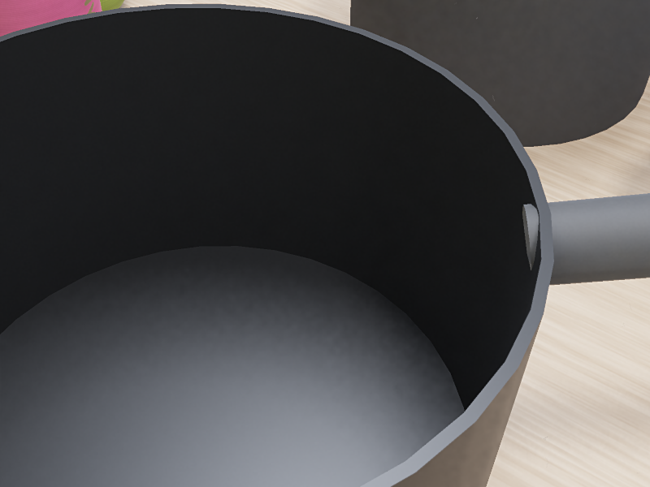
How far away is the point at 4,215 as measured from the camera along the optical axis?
0.31m

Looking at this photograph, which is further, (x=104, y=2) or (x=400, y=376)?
(x=104, y=2)

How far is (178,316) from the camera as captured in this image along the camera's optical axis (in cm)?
33.7

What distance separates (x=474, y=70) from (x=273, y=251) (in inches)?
5.07

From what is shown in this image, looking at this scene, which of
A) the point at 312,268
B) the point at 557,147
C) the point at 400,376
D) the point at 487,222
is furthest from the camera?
the point at 557,147

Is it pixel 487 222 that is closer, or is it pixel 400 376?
pixel 487 222

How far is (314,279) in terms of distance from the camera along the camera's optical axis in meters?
0.35

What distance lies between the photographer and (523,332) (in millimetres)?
189

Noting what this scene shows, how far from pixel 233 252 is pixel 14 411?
109 mm

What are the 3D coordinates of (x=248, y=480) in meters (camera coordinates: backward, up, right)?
(-0.285, -0.080, -0.026)

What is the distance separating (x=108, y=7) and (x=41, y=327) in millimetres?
223

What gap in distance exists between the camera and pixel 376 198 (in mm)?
317

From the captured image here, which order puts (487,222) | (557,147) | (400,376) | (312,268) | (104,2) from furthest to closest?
(104,2), (557,147), (312,268), (400,376), (487,222)

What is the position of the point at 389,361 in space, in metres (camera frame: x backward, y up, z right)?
(-0.321, -0.045, 0.024)

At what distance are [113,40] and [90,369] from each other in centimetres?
12.0

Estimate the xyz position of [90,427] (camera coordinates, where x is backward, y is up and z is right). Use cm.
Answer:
(-30.0, -6.5, -8.3)

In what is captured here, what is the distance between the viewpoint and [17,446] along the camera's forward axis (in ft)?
0.96

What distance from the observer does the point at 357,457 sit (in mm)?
292

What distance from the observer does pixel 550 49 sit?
0.38 meters

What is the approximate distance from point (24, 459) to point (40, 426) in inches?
0.53

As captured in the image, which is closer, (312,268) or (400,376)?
(400,376)

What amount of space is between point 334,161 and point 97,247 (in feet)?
0.34

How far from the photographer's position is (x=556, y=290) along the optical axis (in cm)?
35.4
